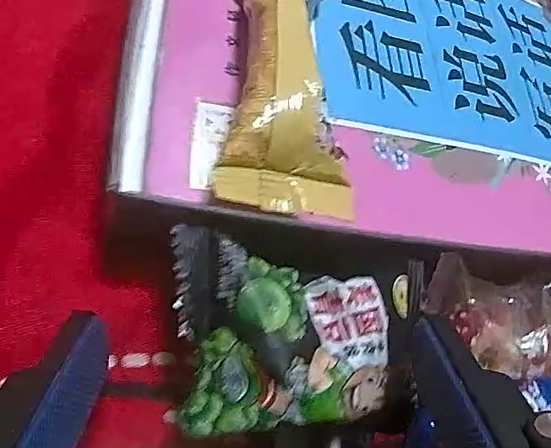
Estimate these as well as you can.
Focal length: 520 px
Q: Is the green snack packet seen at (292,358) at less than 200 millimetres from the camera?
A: Yes
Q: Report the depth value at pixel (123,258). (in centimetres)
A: 14.2 centimetres
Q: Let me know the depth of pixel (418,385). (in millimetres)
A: 106 millimetres
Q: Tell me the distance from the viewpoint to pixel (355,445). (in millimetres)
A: 133 millimetres
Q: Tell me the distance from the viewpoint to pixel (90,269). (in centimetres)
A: 13.7 centimetres
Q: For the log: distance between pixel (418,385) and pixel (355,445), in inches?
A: 1.5 inches
